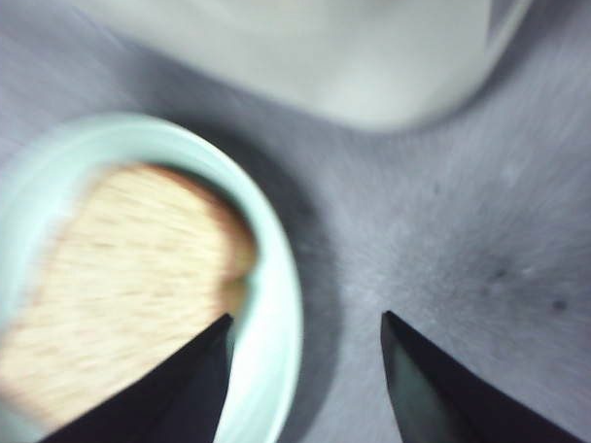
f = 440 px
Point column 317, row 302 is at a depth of 20 cm.
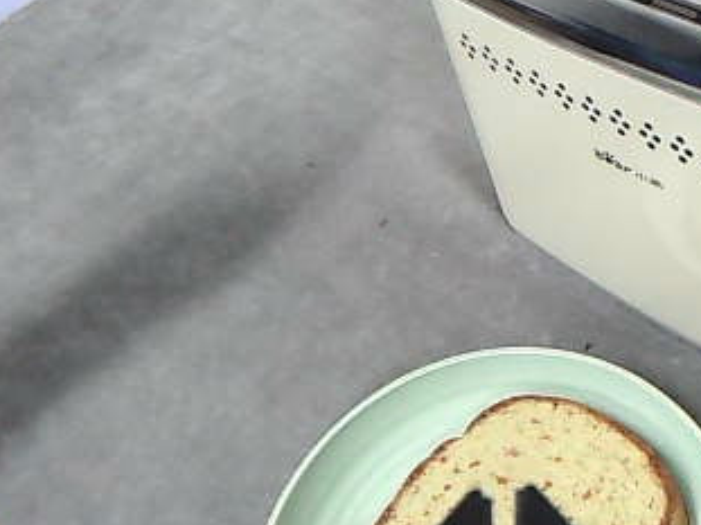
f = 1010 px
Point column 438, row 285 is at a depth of 52 cm.
